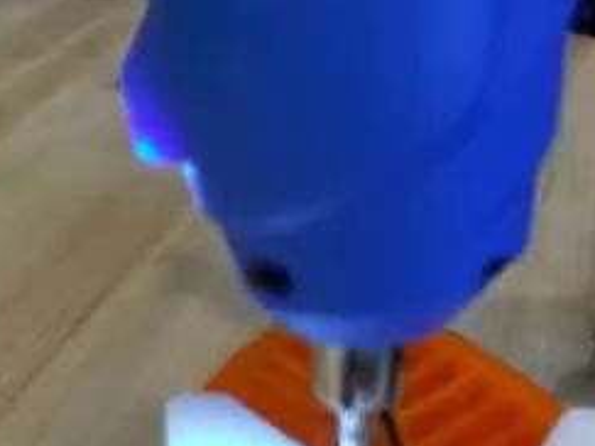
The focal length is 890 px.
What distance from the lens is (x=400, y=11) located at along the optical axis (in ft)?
0.269

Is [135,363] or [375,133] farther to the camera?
[135,363]

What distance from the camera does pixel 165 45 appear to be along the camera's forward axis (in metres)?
0.090

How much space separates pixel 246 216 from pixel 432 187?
0.73 inches

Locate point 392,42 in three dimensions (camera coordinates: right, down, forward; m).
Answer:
(0.008, -0.016, 0.083)

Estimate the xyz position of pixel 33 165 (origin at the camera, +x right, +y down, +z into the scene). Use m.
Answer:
(-0.163, -0.037, 0.539)

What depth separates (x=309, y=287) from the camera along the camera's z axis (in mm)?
97

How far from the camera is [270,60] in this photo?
8.5cm

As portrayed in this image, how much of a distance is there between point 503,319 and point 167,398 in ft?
0.651

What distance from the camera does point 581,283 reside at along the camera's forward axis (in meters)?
0.548

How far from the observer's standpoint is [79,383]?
1.286ft

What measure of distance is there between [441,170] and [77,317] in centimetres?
36.4

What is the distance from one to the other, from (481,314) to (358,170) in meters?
0.427

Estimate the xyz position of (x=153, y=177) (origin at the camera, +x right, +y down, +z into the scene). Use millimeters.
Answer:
(-90, -29, 556)

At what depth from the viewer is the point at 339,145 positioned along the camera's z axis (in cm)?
8.8

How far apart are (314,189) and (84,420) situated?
31.2 cm

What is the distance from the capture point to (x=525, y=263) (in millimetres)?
554

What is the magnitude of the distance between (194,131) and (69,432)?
0.303 m

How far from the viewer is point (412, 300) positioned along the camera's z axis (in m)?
0.097

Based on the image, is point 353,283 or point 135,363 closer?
point 353,283
